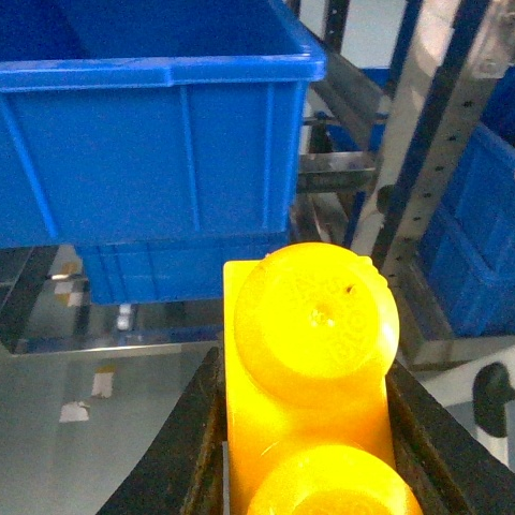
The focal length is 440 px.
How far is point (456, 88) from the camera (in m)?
0.484
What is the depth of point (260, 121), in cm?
35.1
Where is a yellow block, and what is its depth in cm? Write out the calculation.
Location: (311, 364)
Endpoints: (225, 385), (385, 377)
Apparent size = sqrt((385 - 225)**2 + (385 - 377)**2) = 160 px
Actual size ~ 2.8 cm
Depth = focal length * actual size / apparent size = 440 * 2.8 / 160 = 7.7 cm
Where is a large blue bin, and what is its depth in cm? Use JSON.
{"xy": [107, 129], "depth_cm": 34.8}
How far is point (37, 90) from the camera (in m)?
0.314
